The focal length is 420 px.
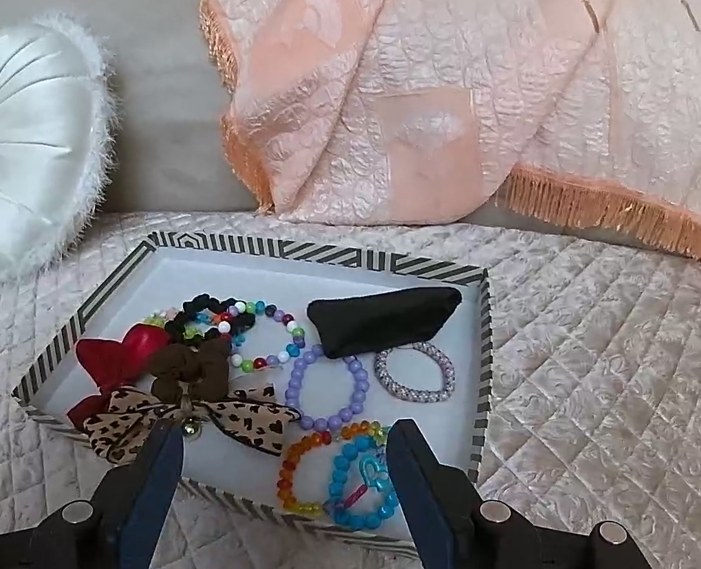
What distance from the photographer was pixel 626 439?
0.823 ft

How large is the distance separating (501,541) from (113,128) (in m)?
0.535

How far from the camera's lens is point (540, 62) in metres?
0.343

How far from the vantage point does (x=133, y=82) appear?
0.454m

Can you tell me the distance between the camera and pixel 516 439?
0.854ft

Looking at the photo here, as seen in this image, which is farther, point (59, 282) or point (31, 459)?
point (59, 282)

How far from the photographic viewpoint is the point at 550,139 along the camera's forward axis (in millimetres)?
376

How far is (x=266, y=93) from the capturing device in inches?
15.69

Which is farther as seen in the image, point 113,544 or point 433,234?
point 433,234

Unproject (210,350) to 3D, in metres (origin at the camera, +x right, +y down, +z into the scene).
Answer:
(-0.094, 0.045, 0.273)

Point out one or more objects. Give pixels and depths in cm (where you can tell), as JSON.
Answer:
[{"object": "silver bracelet", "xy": [415, 372]}, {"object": "purple bead bracelet", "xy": [326, 389]}, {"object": "red bow", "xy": [119, 358], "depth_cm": 28.3}, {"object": "black pouch", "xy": [385, 317], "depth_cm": 30.1}, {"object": "brown bow", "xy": [192, 368], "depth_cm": 26.1}, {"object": "leopard bow", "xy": [190, 409], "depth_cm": 25.5}]

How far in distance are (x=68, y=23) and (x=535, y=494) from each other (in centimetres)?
72.0

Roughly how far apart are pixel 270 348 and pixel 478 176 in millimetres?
266

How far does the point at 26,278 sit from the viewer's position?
1.393 feet

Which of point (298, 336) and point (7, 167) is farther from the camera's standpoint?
point (7, 167)

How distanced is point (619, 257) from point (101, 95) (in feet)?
2.071

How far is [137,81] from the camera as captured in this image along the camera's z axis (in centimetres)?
45.4

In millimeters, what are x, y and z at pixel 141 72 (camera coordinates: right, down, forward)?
(-253, -281, 448)
